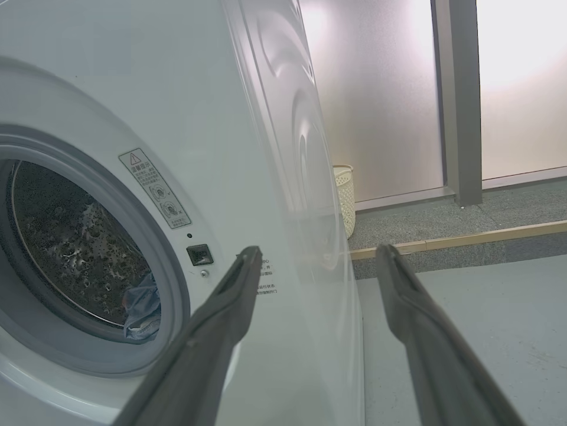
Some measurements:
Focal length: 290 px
The camera sees the spot at (219, 322) at a depth of 8.0 cm.
Compared with the spot at (283, 211), the spot at (419, 189) is farther from the lens by 90.5 cm.
Along the camera's viewing axis, the spot at (318, 54) is 106.3 cm out.
In this photo, of the spot at (348, 78) and the spot at (447, 304), the one closer to the camera is the spot at (447, 304).
In this image, the depth of the spot at (52, 374) is roughly 45.9 cm.
